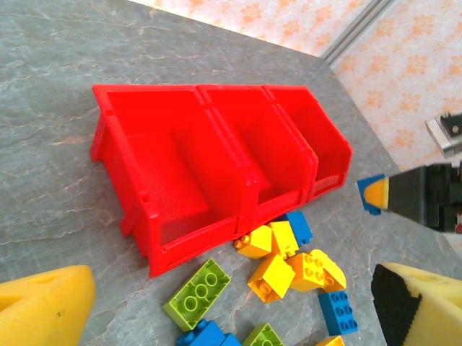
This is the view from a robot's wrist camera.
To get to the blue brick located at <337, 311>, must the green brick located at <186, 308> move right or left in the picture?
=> right
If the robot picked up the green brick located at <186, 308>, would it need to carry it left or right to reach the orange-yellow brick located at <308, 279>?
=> right
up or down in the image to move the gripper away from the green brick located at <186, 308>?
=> up
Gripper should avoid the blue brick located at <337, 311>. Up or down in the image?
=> up
